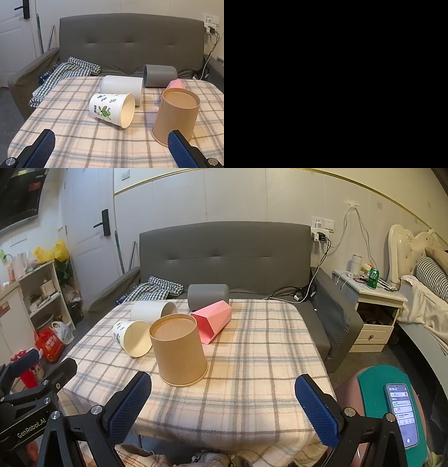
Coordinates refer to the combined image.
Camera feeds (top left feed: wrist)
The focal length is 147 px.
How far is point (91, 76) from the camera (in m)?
0.54
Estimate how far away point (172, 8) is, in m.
0.95
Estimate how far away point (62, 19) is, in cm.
104.3
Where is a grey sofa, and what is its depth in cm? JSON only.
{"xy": [131, 41], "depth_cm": 101.2}
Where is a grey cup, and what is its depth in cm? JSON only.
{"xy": [160, 75], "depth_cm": 42.2}
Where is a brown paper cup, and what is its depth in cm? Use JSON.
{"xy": [176, 115], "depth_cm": 21.8}
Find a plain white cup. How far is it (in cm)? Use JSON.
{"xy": [122, 88], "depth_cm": 34.1}
